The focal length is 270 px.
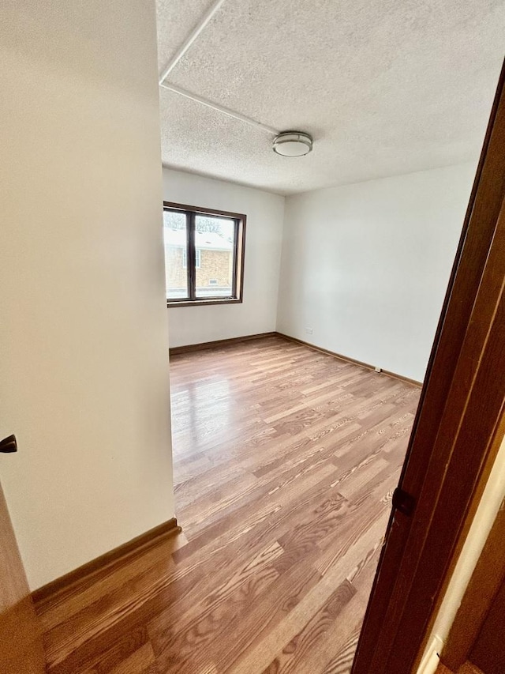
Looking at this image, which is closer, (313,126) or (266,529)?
(266,529)

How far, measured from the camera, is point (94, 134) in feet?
2.84

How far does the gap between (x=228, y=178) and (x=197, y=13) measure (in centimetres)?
273

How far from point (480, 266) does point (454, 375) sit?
20 centimetres

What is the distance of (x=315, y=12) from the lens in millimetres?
1116

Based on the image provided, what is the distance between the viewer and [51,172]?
822mm

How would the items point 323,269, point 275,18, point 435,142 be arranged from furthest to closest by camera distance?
point 323,269 → point 435,142 → point 275,18

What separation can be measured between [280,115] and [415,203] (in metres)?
2.06

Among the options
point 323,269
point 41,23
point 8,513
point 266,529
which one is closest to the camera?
point 41,23

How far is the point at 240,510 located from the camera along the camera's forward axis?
5.23ft

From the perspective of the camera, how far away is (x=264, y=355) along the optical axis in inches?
164

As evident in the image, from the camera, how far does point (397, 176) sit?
3.21m

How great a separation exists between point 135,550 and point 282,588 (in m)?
0.73

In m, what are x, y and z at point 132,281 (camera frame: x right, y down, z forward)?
(-0.47, -0.22, 1.04)

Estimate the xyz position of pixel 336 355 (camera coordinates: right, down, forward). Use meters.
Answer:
(1.33, 0.29, 4.21)

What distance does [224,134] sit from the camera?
2320mm

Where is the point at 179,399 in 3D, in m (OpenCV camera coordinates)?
(-0.77, 0.66, 2.82)

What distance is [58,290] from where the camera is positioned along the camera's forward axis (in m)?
0.91

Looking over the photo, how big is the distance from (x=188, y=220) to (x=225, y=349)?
2001 mm

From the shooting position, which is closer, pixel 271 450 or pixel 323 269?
pixel 271 450

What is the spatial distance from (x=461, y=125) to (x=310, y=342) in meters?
3.15

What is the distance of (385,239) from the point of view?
3406mm

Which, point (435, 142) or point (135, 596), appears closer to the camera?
point (135, 596)
